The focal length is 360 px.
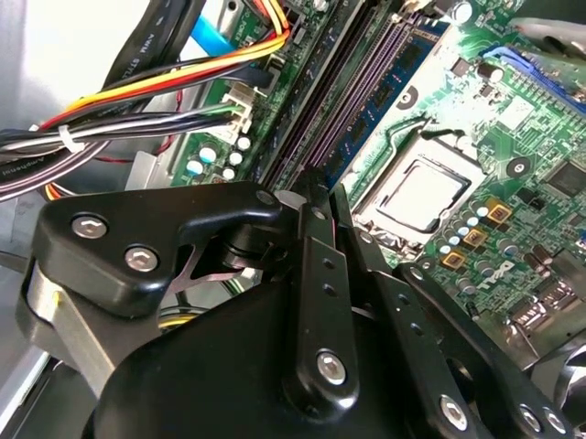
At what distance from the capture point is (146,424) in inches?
1.98

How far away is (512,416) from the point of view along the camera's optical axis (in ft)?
0.259

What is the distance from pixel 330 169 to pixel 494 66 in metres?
0.081

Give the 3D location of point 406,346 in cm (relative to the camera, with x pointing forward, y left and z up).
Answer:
(7.9, -2.5, -2.9)

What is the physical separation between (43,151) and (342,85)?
0.118m

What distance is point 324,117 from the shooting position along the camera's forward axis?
16.6cm

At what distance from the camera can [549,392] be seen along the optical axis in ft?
0.613

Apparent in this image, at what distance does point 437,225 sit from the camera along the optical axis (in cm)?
19.7

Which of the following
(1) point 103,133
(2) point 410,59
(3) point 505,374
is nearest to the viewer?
(3) point 505,374

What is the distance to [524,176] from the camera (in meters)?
0.189

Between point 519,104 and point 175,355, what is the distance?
18.1 cm

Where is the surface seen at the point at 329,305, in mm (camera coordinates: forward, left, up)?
(81, -8, -20)

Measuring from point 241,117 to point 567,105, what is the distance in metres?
0.151

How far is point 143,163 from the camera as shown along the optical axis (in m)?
0.187

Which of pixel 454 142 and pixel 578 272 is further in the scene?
pixel 578 272

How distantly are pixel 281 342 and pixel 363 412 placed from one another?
0.067 ft

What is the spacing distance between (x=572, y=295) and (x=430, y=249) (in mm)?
99

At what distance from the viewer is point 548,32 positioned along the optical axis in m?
0.114

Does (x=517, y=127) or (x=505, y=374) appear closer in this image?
(x=505, y=374)

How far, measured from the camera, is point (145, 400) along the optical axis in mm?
53

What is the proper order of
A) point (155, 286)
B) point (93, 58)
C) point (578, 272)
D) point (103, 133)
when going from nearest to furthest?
point (155, 286) < point (103, 133) < point (93, 58) < point (578, 272)

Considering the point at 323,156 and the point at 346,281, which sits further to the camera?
the point at 323,156

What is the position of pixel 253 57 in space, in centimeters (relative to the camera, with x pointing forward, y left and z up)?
(11.9, 1.3, 5.3)
